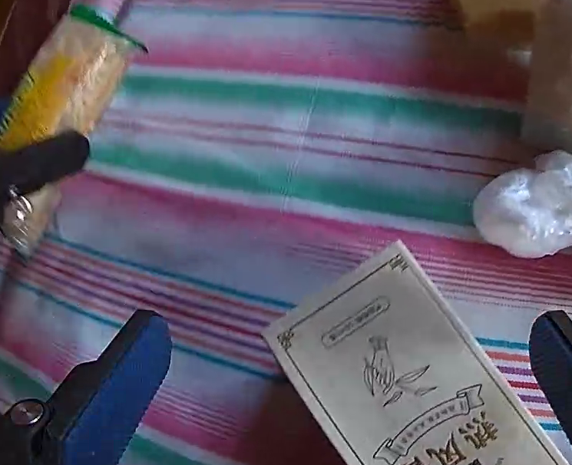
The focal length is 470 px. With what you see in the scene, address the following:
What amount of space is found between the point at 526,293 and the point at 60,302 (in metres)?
0.219

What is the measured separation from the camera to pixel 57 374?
215 mm

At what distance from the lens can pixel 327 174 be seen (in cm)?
20.5

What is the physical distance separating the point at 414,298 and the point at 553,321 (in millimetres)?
44

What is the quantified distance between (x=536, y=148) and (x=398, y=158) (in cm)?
6.2

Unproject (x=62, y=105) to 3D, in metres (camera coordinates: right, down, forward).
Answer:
(-0.090, -0.047, 0.168)

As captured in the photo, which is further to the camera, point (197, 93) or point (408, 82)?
point (197, 93)

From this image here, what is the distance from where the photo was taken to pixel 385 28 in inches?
8.64

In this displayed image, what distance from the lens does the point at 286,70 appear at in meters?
0.227

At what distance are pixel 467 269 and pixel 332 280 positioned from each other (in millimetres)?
54

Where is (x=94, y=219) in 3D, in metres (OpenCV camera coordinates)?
(-0.100, -0.005, 0.231)

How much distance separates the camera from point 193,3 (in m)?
0.256

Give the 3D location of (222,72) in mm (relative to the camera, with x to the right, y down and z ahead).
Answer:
(-35, -83, 236)

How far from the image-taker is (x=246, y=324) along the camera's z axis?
0.196 m

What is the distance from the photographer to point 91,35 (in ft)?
0.562

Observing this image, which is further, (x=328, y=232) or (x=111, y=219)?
(x=111, y=219)

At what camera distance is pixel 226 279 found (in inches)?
8.03

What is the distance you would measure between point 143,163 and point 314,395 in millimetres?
150

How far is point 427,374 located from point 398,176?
0.314 feet

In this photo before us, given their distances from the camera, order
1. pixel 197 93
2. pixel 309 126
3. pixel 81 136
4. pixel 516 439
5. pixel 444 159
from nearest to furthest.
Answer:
pixel 516 439, pixel 81 136, pixel 444 159, pixel 309 126, pixel 197 93

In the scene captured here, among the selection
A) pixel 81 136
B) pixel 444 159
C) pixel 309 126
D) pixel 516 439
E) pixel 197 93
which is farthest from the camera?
pixel 197 93

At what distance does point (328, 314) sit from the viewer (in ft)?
0.458

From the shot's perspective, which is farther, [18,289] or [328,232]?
[18,289]
